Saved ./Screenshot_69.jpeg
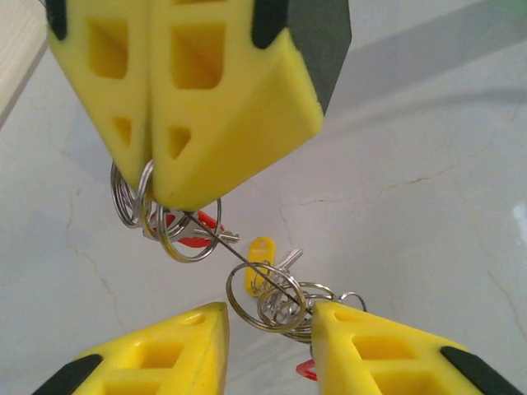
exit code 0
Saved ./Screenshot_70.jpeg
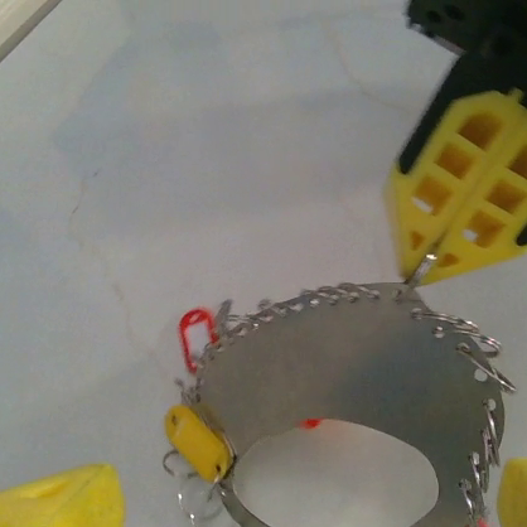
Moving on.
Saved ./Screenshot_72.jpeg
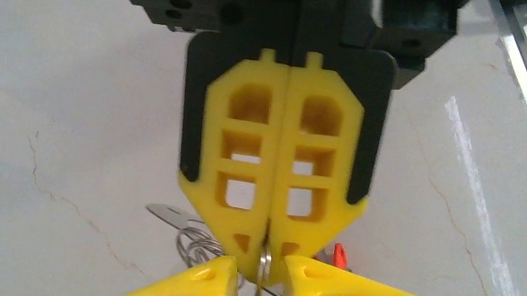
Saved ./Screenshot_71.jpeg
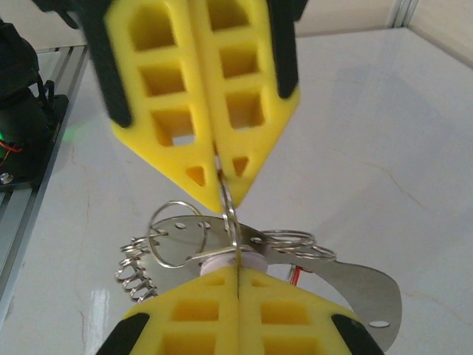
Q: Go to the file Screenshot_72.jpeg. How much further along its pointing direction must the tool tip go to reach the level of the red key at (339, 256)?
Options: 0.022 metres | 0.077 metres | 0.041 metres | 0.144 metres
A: 0.144 metres
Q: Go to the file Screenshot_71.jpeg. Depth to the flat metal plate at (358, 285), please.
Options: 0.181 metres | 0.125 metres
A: 0.125 metres
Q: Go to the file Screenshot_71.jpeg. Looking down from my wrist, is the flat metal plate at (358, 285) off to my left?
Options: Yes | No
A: No
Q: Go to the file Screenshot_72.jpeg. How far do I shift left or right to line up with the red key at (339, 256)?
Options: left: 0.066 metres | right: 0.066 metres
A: right: 0.066 metres
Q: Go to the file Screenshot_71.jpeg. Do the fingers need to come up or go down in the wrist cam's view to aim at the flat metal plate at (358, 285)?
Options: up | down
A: down
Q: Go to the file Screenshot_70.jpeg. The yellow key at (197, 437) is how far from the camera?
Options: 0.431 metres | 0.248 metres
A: 0.248 metres
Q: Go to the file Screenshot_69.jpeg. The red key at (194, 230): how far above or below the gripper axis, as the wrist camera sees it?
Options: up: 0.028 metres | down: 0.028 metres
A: up: 0.028 metres
